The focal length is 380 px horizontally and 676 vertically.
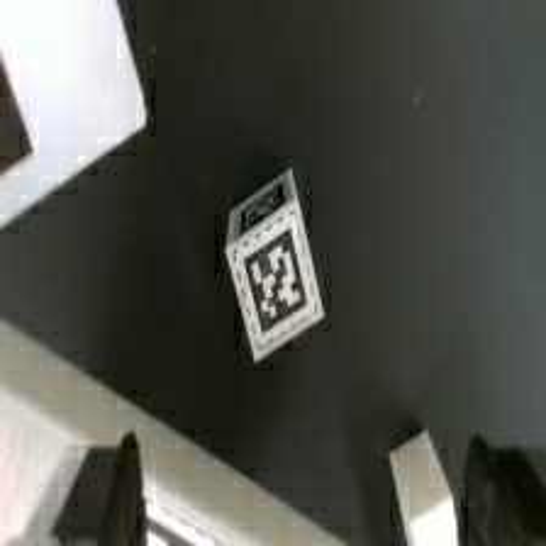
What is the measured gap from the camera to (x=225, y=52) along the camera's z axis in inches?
6.43

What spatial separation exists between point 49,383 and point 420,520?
0.509ft

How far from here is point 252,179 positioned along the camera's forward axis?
0.572ft

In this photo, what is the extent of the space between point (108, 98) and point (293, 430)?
12.5cm

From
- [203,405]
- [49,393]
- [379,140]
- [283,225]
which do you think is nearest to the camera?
[49,393]

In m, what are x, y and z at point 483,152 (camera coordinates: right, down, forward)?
(0.095, -0.030, 0.177)

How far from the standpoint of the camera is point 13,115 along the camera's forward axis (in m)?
0.163

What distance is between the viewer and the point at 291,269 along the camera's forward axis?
15.2 cm

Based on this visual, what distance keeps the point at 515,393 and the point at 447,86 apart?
0.102m

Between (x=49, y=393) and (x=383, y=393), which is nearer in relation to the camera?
(x=49, y=393)

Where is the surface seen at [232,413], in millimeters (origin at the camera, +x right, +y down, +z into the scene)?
(-23, 42, 198)

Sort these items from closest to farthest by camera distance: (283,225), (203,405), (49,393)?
(49,393) < (283,225) < (203,405)

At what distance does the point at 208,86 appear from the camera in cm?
16.6

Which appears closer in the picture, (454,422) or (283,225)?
(283,225)

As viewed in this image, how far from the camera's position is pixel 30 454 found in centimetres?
9.3

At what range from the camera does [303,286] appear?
0.503 feet

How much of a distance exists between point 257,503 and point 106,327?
111 millimetres

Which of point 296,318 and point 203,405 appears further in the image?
point 203,405

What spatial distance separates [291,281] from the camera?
153 mm

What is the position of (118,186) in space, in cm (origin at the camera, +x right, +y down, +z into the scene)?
(-7.1, -2.1, 17.2)

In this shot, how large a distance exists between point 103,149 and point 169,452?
0.323ft

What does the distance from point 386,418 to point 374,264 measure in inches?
1.95

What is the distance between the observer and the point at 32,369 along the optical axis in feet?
0.315
